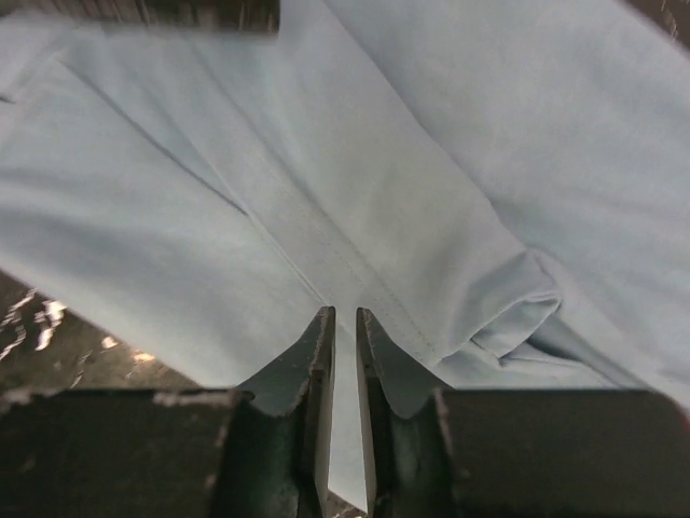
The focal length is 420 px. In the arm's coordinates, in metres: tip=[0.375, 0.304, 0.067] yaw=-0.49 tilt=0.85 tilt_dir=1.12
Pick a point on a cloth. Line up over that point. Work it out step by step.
Cloth: at (205, 189)
Where the gripper would land: (349, 305)
Gap right in the picture ≈ -0.066 m
Gap up in the picture ≈ 0.053 m
Picture right, in the arm's axes = (cos(yaw), sin(yaw)) = (cos(-0.49), sin(-0.49)) = (0.882, -0.471)
Picture up, in the arm's axes = (-sin(yaw), cos(yaw)) = (0.471, 0.882)
Move = gap right × picture right + gap up × picture up = -0.066 × (0.882, -0.471) + 0.053 × (0.471, 0.882) = (-0.033, 0.078) m
Target = tip + move = (0.375, 0.304) + (-0.033, 0.078) = (0.342, 0.382) m
Length of the move = √((-0.033)² + 0.078²) = 0.085 m
Lined up already (within 0.02 m)? 0.085 ≥ 0.02, so no
